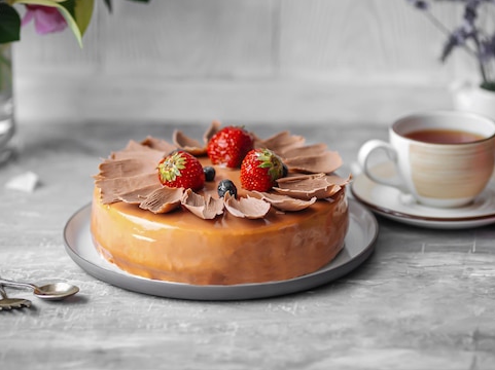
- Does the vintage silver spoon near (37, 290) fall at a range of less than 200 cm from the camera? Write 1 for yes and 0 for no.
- 1
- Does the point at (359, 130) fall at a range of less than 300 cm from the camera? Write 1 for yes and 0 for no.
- 1
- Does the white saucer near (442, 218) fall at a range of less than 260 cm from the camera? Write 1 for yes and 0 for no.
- 1
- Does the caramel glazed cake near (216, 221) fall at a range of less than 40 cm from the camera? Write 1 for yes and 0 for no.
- 0
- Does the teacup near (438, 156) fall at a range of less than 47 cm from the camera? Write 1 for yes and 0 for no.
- 0
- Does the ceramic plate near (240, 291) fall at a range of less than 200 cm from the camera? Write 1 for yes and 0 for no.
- 1
